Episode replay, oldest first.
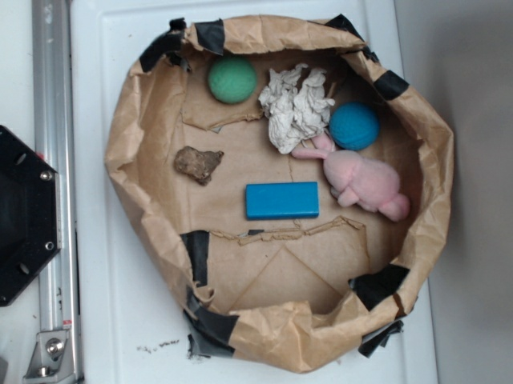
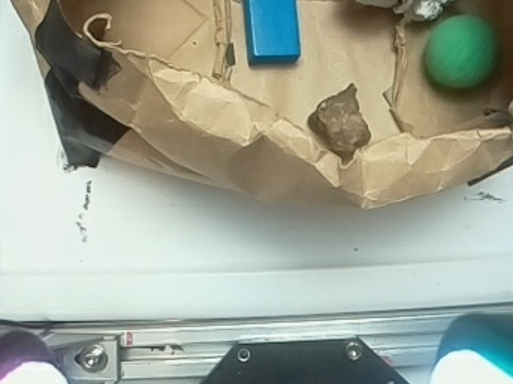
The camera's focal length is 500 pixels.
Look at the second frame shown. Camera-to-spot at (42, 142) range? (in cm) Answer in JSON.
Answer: {"value_cm": 30}
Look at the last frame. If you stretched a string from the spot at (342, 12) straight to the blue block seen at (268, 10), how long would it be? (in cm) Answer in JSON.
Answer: {"value_cm": 5}
